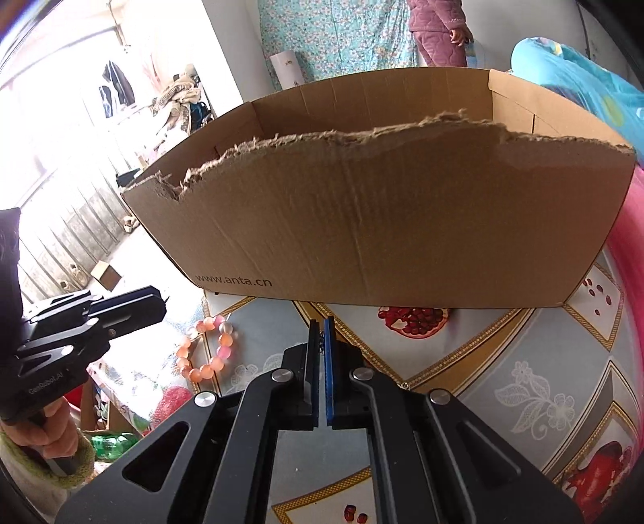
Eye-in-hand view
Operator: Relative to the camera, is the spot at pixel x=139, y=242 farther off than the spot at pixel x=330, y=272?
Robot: Yes
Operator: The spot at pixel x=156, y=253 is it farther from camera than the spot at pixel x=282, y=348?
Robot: Yes
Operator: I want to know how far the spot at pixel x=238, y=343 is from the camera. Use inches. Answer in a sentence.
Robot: In this image, the depth of the spot at pixel x=238, y=343 is roughly 6.3 in.
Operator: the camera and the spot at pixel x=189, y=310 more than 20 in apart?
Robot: No
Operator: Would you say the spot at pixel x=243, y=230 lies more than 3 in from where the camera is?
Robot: Yes
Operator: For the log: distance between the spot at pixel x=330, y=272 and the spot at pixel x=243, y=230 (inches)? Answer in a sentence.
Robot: The direct distance between the spot at pixel x=330, y=272 and the spot at pixel x=243, y=230 works out to 2.0 in.
